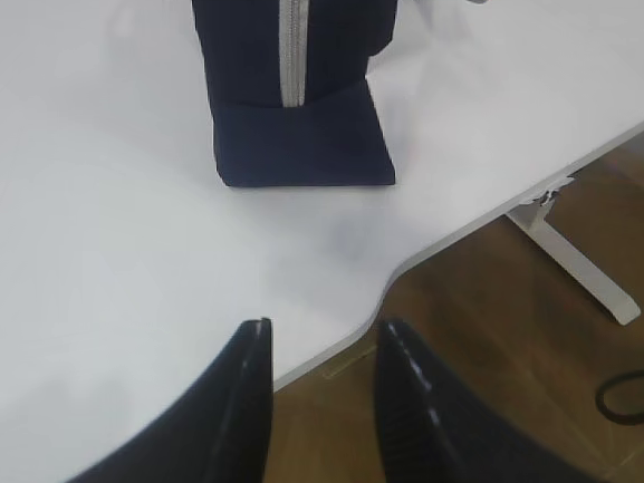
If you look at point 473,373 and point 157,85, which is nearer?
point 157,85

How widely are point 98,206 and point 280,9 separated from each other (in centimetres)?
21.4

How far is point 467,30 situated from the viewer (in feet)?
1.802

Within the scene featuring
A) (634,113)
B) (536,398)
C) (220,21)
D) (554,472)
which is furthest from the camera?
(536,398)

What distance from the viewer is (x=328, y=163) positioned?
0.412m

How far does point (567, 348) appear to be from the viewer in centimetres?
113.9

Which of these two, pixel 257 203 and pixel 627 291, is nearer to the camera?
pixel 257 203

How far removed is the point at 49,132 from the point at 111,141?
5.7 centimetres

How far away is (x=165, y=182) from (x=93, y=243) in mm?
73

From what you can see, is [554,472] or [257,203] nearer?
[554,472]

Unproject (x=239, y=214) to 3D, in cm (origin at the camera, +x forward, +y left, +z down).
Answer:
(41.5, 6.3, -2.0)

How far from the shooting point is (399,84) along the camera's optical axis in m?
0.500

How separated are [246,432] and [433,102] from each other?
1.455 feet

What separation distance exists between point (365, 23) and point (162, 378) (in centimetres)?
25.7

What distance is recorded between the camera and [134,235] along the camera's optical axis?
0.404 m

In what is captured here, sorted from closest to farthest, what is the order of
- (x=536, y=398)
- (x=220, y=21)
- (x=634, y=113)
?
1. (x=220, y=21)
2. (x=634, y=113)
3. (x=536, y=398)

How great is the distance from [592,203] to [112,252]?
1254mm

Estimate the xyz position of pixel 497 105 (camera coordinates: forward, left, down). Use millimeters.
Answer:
(483, -154, -120)

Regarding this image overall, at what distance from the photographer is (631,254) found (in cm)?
126.4

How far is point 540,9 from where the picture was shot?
570 millimetres

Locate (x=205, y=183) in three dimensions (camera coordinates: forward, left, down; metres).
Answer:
(0.433, 0.092, -0.046)

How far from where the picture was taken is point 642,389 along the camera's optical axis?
43.09 inches

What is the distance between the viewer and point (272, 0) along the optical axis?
0.312 metres
